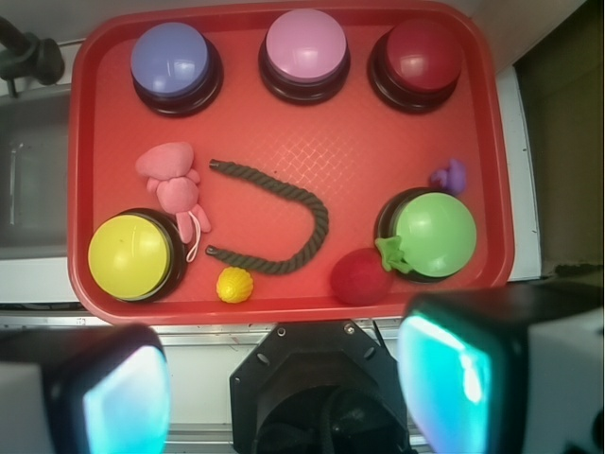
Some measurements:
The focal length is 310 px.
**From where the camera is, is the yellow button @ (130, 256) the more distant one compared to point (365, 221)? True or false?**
False

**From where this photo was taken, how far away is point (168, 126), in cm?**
30.1 centimeters

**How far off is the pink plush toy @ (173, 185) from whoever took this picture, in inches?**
10.5 inches

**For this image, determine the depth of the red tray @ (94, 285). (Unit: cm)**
28.1 centimeters

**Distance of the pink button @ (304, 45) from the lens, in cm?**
26.8 centimeters

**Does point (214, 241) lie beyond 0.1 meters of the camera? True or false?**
True

